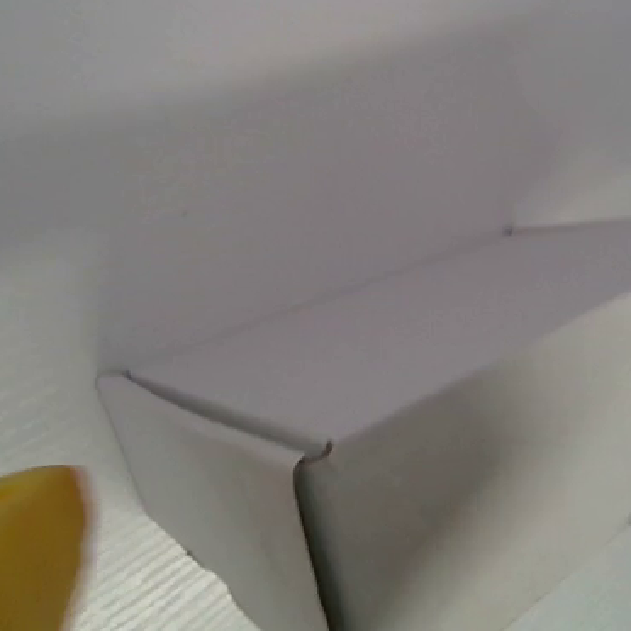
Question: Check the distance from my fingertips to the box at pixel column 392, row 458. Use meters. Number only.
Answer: 0.008

